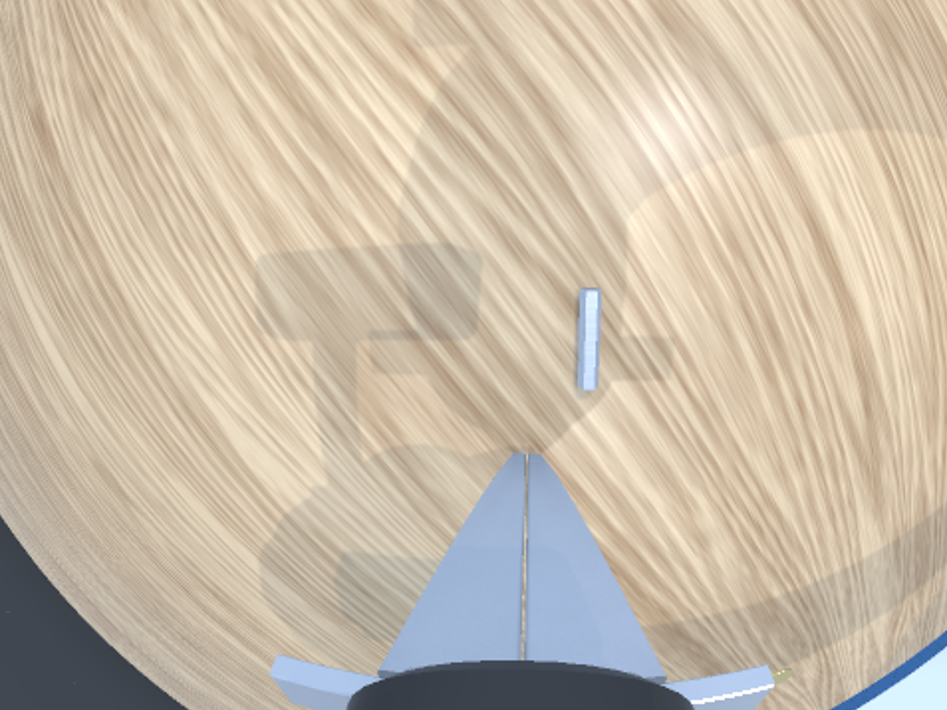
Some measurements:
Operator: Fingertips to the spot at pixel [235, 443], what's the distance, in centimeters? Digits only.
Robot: 13.1
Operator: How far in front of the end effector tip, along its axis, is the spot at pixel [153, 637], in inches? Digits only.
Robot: 0.3
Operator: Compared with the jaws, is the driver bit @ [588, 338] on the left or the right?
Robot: right
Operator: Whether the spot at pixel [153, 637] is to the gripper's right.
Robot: no
